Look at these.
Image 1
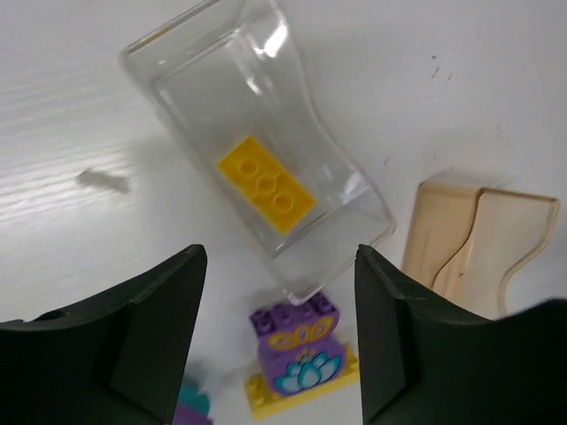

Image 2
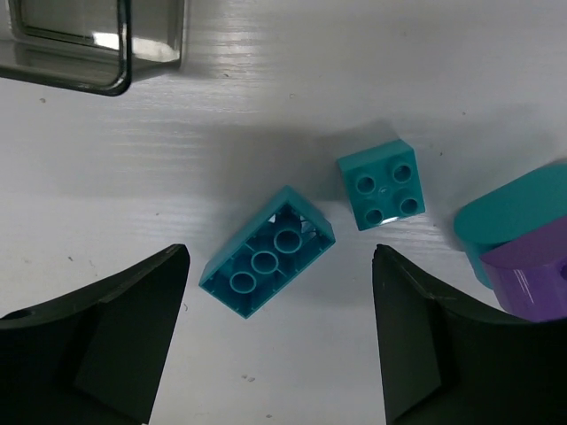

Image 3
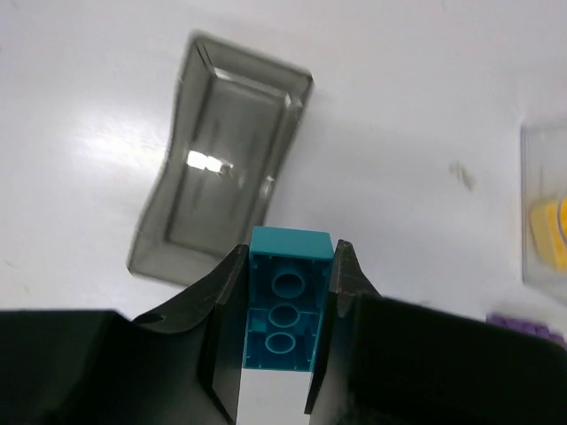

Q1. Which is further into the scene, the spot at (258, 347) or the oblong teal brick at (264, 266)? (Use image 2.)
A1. spot at (258, 347)

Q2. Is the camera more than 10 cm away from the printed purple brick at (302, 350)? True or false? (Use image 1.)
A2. True

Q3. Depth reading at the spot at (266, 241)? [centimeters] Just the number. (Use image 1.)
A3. 26.0

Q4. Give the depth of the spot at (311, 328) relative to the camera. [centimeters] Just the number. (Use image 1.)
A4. 25.1

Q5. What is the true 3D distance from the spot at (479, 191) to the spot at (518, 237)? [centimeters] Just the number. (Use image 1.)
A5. 8.6

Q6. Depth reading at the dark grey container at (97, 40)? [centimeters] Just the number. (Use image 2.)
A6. 14.4

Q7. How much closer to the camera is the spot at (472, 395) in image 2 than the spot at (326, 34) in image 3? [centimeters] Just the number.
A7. 21.0

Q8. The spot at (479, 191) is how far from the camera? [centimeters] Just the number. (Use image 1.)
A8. 23.3

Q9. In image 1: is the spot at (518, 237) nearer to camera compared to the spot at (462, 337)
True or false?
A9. False

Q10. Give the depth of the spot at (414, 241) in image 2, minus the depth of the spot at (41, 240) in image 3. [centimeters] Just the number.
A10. -9.5

